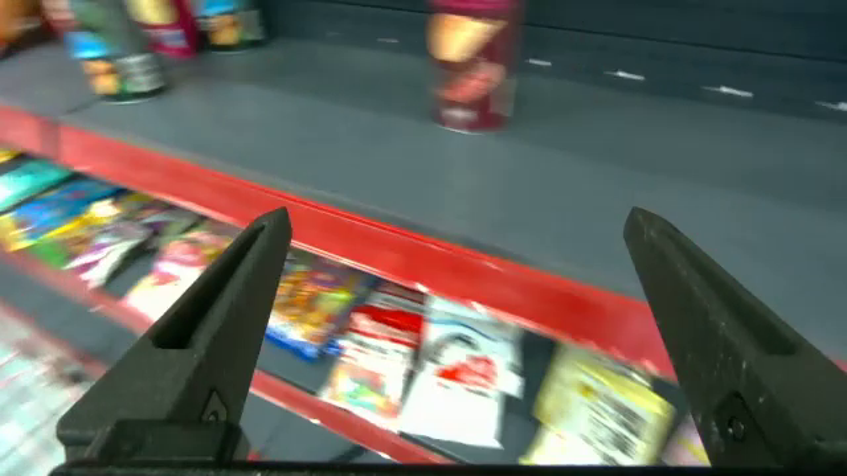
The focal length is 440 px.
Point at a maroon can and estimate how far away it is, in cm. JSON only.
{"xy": [474, 25], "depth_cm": 33.2}
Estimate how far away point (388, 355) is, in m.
0.655
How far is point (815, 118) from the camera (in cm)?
41.9
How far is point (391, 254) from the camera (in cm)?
30.9
